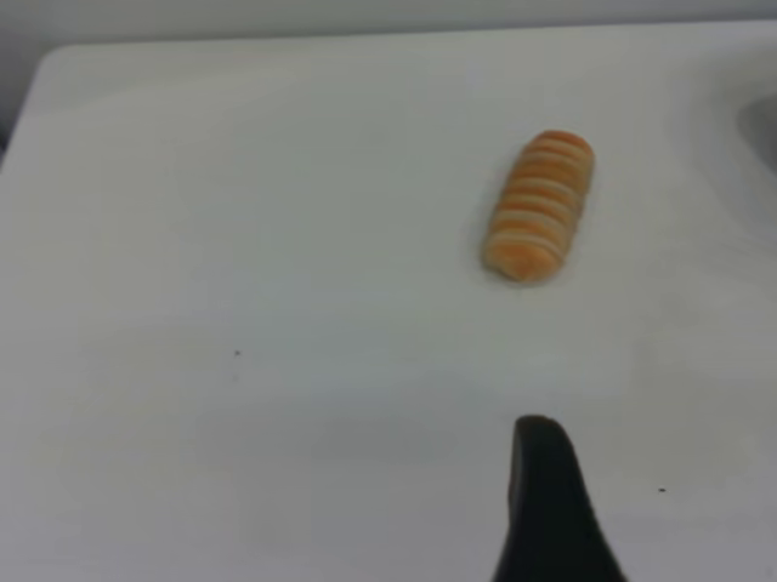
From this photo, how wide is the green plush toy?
No green plush toy visible.
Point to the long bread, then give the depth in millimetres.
(538, 206), 561mm
